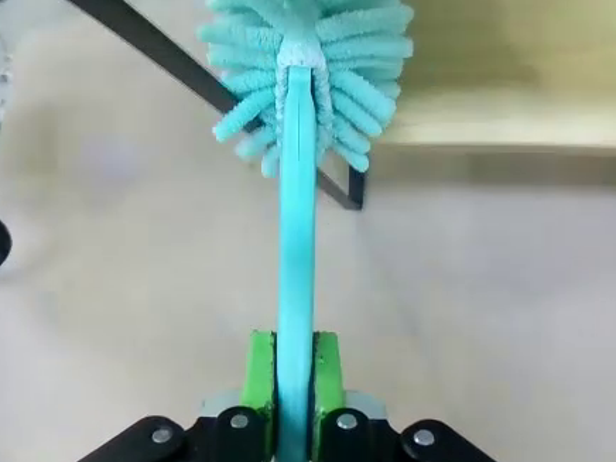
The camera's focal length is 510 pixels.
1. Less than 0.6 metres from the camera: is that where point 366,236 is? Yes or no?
yes
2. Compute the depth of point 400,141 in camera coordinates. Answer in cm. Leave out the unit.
21.1
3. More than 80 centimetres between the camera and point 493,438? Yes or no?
no
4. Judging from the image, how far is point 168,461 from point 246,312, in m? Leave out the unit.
0.300
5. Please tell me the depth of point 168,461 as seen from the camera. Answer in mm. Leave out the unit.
93
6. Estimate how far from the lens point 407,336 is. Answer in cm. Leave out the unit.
35.8
